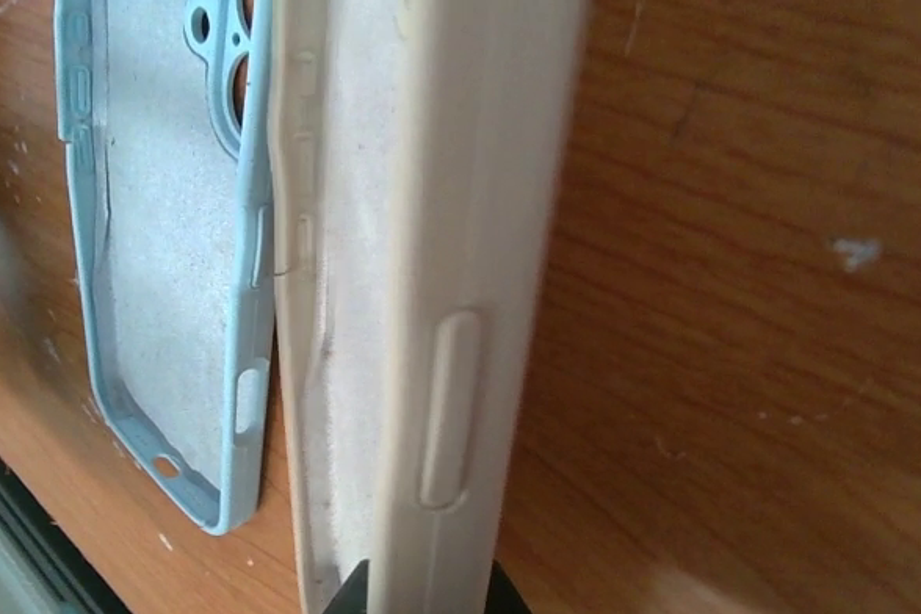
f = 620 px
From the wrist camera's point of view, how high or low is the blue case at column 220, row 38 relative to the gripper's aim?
up by 0.076 meters

